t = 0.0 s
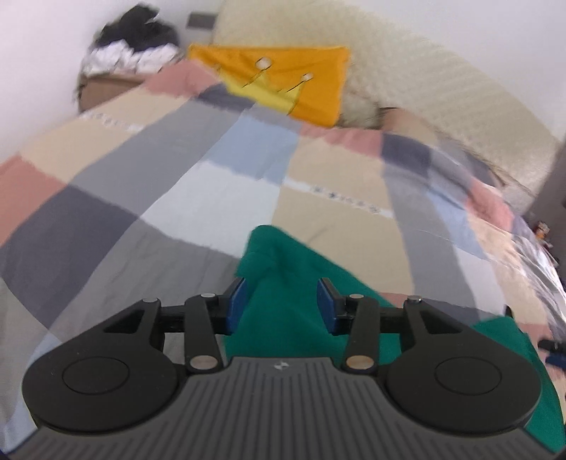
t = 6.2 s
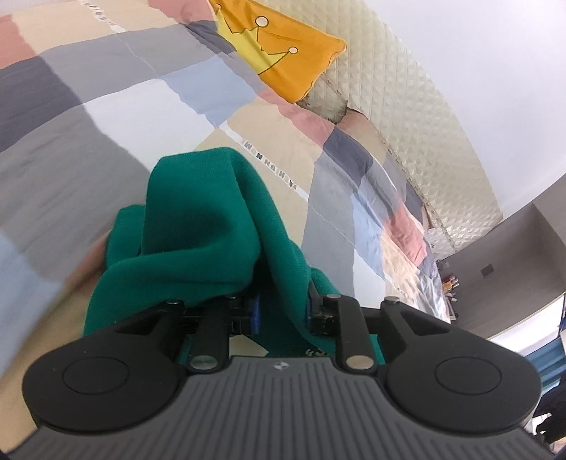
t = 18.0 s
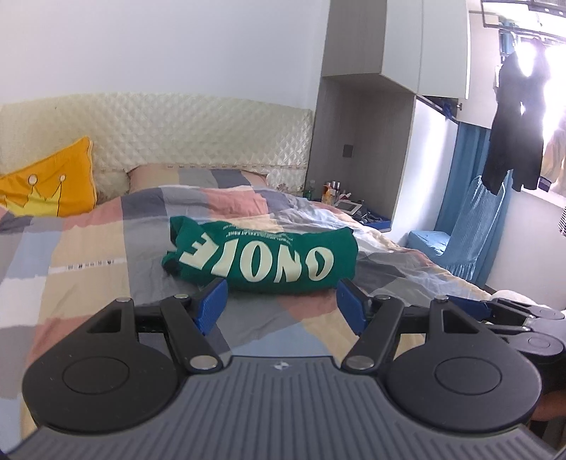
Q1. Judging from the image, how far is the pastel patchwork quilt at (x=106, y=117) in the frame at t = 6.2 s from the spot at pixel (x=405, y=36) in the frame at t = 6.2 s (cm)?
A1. 116.3 cm

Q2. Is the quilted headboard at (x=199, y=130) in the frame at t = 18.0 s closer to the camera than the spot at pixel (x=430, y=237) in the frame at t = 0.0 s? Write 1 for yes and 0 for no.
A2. 0

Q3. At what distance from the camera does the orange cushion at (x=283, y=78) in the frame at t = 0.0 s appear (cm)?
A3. 82.9 cm

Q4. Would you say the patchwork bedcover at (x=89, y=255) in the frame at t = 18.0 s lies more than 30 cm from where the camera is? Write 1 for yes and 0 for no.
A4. 1

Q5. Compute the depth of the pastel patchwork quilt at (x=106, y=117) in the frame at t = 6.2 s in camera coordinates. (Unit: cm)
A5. 27.6 cm

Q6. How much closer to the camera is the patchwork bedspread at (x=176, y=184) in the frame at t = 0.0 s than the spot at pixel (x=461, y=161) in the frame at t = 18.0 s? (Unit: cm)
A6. 136.5 cm

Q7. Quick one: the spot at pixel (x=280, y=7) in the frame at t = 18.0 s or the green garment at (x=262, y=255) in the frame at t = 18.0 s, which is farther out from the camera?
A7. The spot at pixel (x=280, y=7) in the frame at t = 18.0 s

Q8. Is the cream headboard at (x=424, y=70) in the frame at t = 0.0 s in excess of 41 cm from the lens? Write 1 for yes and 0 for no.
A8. 1

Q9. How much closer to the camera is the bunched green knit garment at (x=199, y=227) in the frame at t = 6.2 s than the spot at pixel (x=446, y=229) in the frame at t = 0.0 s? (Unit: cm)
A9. 45.3 cm

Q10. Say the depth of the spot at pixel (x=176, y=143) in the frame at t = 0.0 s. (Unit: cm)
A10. 48.6 cm

